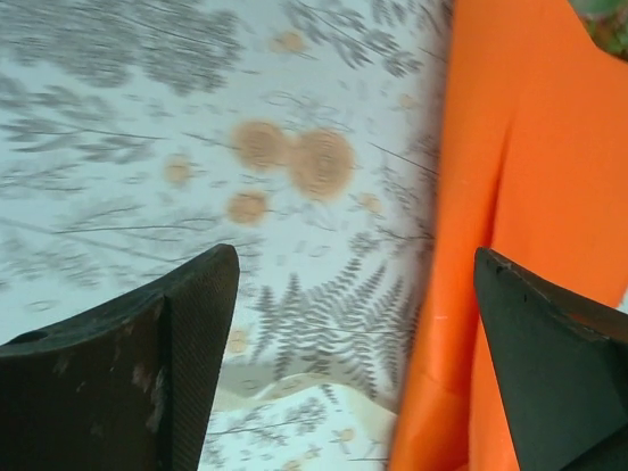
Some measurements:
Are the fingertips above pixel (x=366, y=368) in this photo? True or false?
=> True
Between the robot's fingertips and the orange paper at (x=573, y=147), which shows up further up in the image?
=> The orange paper at (x=573, y=147)
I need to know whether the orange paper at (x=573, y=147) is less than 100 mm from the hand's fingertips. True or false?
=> False
